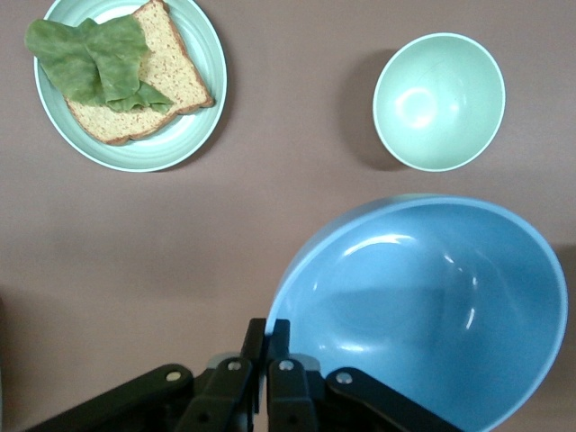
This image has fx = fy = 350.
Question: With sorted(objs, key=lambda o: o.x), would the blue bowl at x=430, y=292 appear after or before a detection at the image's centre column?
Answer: After

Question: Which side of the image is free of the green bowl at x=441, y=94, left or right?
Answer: Left

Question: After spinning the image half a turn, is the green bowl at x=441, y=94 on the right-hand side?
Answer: No

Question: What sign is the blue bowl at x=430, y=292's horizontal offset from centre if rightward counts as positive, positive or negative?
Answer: Positive

